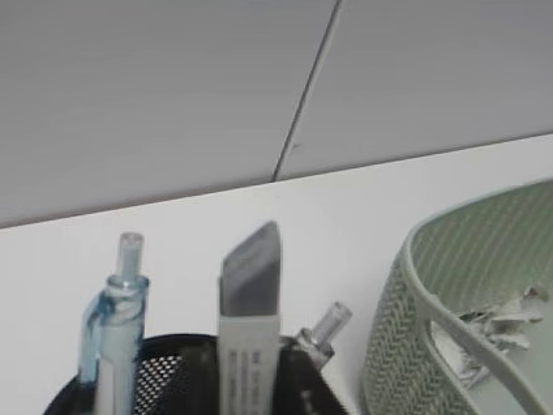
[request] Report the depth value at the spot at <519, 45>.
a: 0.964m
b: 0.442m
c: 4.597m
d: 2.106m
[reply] b
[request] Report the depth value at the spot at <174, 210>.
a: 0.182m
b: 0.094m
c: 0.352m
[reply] c
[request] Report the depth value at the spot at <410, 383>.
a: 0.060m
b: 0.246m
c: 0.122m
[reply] b
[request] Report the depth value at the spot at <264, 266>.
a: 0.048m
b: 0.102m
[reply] b
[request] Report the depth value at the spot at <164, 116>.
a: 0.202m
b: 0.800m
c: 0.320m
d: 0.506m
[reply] c
